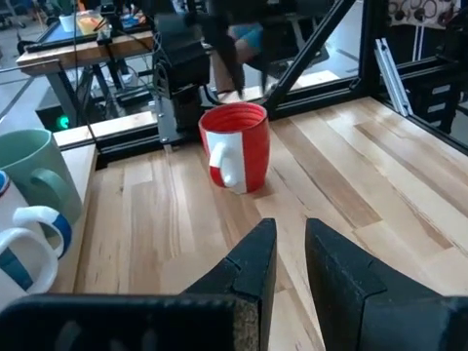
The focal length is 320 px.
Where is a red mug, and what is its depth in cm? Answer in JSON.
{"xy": [247, 136], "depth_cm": 38.1}
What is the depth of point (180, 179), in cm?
48.4
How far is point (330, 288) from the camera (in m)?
0.078
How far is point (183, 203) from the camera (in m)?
0.441
